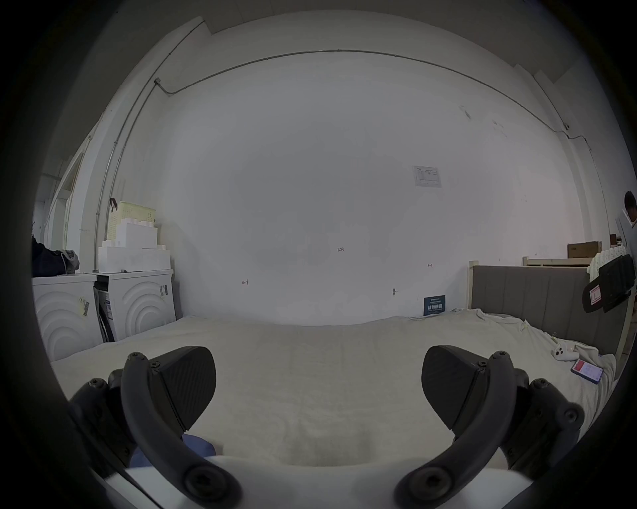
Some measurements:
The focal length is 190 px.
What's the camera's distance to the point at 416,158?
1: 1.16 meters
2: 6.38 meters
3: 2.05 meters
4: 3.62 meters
1

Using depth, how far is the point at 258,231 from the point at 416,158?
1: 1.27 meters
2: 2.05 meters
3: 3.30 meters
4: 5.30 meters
1

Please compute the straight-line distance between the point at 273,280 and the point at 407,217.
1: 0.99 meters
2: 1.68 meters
1

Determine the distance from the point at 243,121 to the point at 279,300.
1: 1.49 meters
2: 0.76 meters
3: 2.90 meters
1

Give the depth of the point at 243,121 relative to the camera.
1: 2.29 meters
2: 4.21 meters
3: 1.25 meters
3

